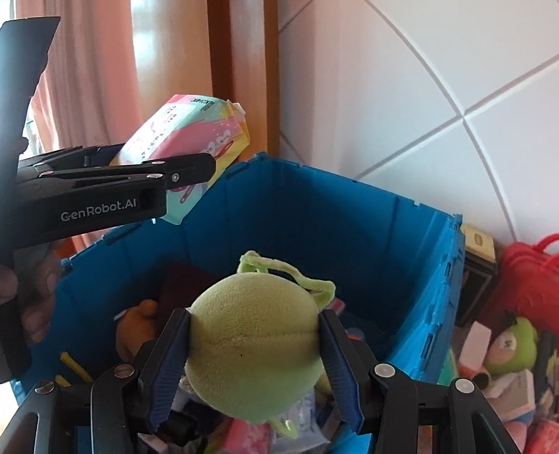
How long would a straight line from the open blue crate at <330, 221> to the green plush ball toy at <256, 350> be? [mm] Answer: 472mm
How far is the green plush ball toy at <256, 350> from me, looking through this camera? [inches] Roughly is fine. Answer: 4in
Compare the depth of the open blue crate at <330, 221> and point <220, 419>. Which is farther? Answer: the open blue crate at <330, 221>
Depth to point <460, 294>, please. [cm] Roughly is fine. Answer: 53cm
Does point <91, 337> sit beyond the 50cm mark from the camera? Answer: no
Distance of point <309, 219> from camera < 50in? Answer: yes
